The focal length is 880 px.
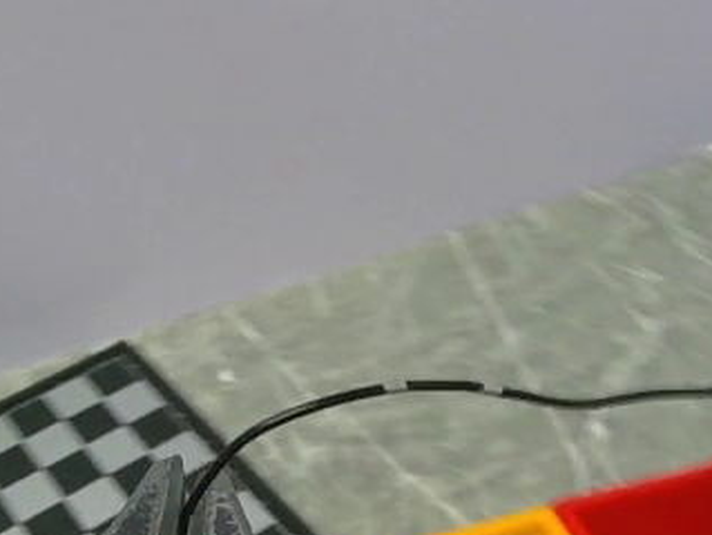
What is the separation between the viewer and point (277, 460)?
0.654 metres

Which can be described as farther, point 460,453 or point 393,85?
point 393,85

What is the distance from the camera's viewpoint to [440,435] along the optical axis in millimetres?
678

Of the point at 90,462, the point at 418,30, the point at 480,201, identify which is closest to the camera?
the point at 90,462

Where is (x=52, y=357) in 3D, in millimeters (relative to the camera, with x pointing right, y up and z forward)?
(-267, -79, 741)

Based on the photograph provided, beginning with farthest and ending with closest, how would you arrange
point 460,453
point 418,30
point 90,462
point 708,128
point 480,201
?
point 708,128 → point 480,201 → point 418,30 → point 460,453 → point 90,462

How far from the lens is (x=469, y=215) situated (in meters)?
0.895

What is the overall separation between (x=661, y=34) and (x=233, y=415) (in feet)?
1.760

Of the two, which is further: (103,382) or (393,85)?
(393,85)

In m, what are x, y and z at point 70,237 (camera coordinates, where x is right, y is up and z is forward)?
(-0.230, 0.025, 0.690)

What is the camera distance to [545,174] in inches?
36.03

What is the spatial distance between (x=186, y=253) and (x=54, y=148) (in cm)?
15.4

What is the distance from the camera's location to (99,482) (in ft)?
1.979

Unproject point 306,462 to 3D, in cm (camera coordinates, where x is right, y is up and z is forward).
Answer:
(-3.7, -14.8, 65.3)

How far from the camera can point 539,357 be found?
74.9 cm

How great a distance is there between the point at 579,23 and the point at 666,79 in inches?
5.67

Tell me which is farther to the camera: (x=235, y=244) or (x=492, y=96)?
(x=492, y=96)

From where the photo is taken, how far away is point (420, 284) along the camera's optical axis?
0.825m

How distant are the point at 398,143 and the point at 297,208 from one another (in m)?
0.105

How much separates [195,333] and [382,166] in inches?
8.84

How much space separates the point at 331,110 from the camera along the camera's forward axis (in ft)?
2.458

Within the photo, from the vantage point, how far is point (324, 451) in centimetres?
66.2

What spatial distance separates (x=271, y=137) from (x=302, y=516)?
0.311 meters
